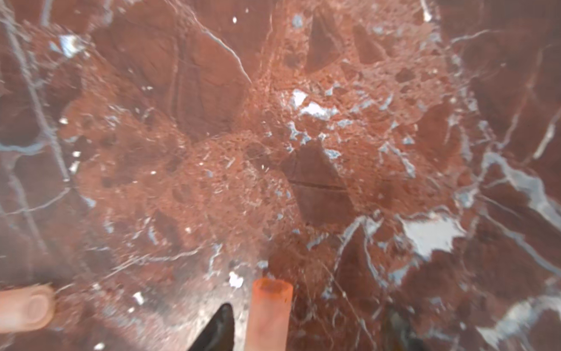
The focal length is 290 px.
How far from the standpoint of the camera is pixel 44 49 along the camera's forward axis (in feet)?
0.457

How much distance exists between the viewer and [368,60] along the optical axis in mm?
110

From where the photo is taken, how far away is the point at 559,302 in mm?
98

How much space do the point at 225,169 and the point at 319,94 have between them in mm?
48

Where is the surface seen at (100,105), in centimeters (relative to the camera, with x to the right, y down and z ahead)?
(-7.9, -3.0, 13.3)

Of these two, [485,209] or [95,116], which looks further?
[95,116]

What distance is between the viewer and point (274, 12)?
0.118 meters

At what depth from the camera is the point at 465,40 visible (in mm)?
103

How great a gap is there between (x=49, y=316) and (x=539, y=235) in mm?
198

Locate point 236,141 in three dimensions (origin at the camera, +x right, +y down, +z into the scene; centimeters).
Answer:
(-1.8, -1.3, 12.1)

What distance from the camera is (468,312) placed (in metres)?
0.104

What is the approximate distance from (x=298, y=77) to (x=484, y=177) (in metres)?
0.081

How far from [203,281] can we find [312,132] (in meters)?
0.072

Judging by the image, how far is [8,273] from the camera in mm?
141

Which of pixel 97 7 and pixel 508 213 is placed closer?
pixel 508 213

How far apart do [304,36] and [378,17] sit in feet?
0.101

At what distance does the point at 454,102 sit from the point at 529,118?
0.090ft

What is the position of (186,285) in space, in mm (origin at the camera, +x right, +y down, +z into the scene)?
(-38, 42, 125)

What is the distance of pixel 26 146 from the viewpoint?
0.461 ft

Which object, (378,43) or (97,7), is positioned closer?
(378,43)

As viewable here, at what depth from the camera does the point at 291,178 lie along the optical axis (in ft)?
0.382
